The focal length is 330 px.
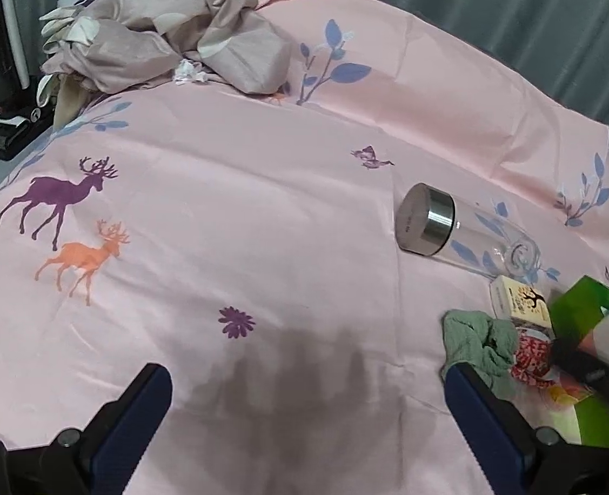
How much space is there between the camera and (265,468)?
0.515 ft

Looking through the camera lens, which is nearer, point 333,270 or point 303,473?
point 303,473

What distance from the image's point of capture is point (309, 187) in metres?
0.330

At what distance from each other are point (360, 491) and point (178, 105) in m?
0.431

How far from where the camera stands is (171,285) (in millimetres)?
216

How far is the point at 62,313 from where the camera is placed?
0.175 metres

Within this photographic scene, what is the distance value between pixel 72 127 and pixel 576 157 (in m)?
0.839

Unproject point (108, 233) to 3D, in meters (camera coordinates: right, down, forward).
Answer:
(-0.151, -0.014, 0.224)

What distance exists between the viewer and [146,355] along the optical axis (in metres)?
0.179

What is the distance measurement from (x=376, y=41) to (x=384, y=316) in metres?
0.441

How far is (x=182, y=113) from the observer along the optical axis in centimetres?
35.6

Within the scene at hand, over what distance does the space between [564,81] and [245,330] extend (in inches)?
47.17

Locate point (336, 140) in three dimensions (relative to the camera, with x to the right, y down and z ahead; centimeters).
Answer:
(4.1, -13.9, 41.4)

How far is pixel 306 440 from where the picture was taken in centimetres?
17.5

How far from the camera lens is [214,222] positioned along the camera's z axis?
0.264m

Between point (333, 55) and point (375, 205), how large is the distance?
0.290 m

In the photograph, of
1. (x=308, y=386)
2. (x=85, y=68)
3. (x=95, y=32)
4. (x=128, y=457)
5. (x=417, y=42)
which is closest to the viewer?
(x=128, y=457)

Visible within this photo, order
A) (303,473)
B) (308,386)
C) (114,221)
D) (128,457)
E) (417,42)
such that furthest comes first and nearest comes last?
(417,42) > (114,221) > (308,386) > (303,473) > (128,457)

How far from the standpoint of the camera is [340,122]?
0.453 m

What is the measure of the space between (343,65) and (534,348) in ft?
1.551

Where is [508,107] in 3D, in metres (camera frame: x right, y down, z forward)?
(0.364, -0.262, 0.478)

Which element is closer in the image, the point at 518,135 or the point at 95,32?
the point at 95,32

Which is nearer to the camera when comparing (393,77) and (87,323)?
(87,323)
